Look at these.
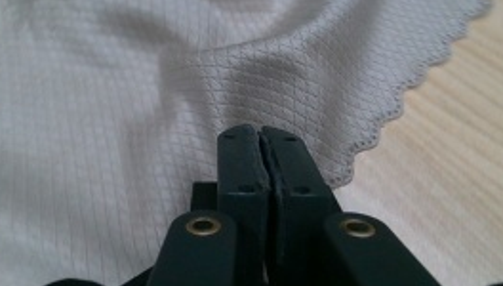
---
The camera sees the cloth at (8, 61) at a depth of 12.3 cm.
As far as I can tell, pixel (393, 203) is 11.6 cm from the camera.
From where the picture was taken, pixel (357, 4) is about 12.8 cm away.
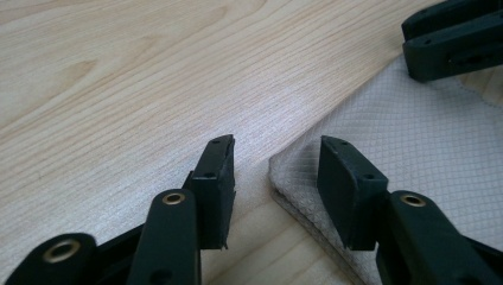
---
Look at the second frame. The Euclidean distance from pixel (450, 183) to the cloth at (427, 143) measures 2.1 cm.
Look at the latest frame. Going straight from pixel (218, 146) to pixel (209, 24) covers 10.0 cm.
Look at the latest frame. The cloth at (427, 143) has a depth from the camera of 12.7 cm.
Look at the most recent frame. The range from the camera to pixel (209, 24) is 15.4 cm.
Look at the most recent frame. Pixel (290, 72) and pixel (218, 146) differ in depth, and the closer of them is pixel (218, 146).
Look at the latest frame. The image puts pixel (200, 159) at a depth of 7.8 cm.
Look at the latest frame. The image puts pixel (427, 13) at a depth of 13.8 cm.
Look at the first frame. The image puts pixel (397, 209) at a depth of 11.6 cm.
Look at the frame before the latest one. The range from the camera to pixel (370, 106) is 11.4 cm.
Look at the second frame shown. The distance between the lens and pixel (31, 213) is 9.8 cm.
